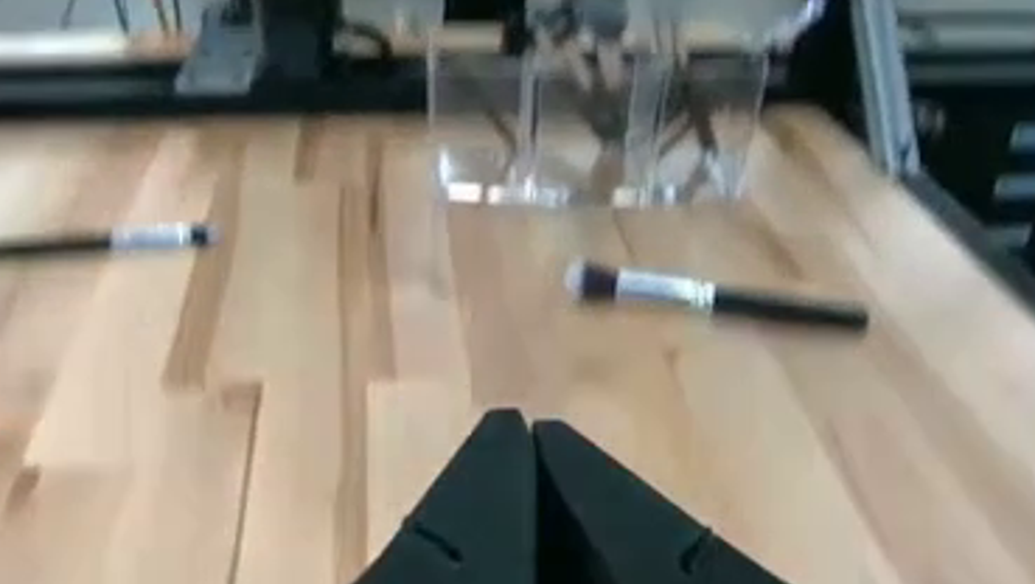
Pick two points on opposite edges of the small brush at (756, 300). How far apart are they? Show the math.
Actual size: about 13.8 cm
Edges: (567, 280), (865, 312)
Size in the image = sqrt((865 - 567)^2 + (312 - 280)^2) = 300 px
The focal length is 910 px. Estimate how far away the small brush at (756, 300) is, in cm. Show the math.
Distance from the camera = focal length * actual size / size in the image = 910 * 13.8 / 300 = 41.9 cm
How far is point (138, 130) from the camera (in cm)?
59.7
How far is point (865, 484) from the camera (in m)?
0.340
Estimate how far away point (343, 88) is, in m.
0.615
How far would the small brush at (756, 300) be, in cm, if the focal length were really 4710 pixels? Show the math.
Distance from the camera = focal length * actual size / size in the image = 4710 * 13.8 / 300 = 216.7 cm
